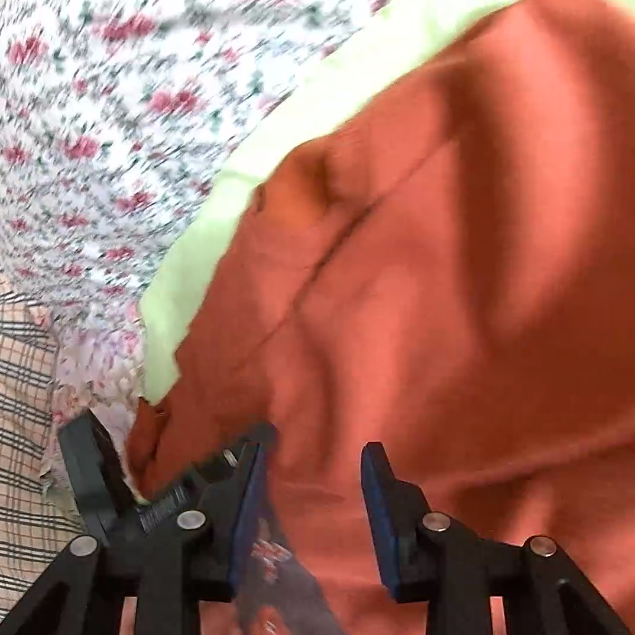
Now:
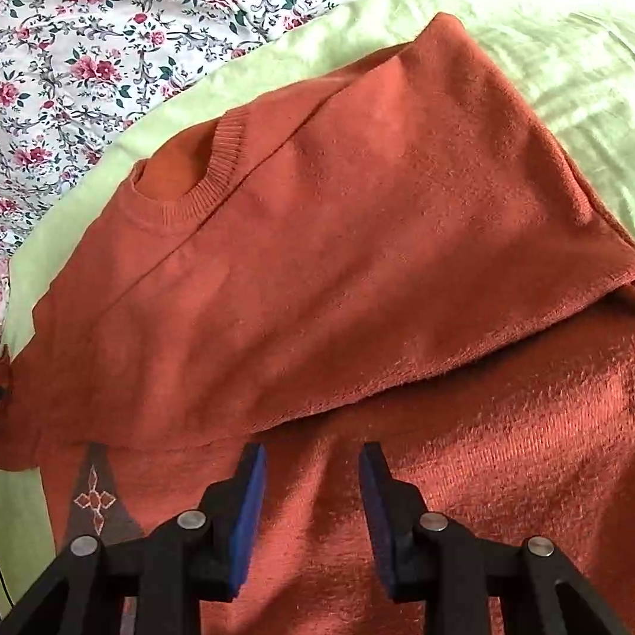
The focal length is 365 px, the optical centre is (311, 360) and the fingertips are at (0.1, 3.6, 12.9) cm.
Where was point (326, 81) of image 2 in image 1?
[439, 67]
